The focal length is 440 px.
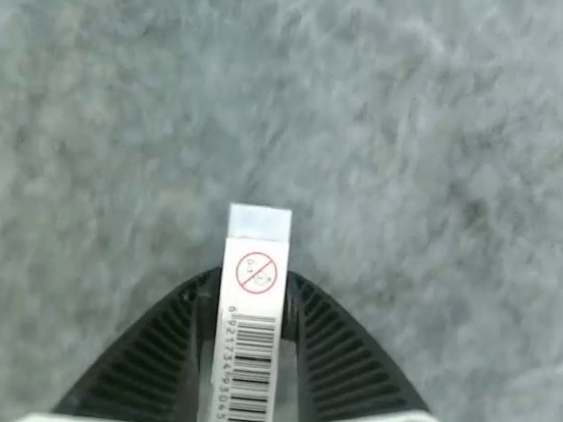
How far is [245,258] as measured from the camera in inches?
4.55

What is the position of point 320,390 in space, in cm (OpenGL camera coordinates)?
(0.8, -3.7, -9.1)

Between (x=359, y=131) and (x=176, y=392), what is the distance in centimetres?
8.8

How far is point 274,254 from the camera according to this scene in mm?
116

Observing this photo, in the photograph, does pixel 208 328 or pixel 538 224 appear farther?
pixel 538 224

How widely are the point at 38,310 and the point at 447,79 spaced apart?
5.49 inches

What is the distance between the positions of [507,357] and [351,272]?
5.9 centimetres

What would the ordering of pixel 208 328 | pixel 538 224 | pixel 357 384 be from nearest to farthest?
pixel 357 384 → pixel 208 328 → pixel 538 224

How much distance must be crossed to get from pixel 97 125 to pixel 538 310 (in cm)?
14.7

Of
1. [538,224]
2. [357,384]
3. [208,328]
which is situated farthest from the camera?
[538,224]

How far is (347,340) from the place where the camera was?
102 mm

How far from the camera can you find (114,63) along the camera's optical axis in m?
0.126

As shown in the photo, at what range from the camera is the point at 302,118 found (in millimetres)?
133

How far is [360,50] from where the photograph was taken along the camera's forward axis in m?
0.133

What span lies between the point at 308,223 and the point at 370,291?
2.9cm

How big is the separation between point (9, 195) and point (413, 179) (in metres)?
0.118

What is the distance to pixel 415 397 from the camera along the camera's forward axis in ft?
0.283

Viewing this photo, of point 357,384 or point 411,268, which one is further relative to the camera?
point 411,268

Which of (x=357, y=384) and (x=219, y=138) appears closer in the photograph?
(x=357, y=384)

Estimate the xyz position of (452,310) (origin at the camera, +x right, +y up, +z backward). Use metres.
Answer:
(0.054, -0.031, -0.140)

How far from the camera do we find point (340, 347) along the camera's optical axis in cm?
10.0

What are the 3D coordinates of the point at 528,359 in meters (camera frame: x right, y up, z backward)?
(0.080, -0.048, -0.143)

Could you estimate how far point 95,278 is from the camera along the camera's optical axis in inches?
5.10
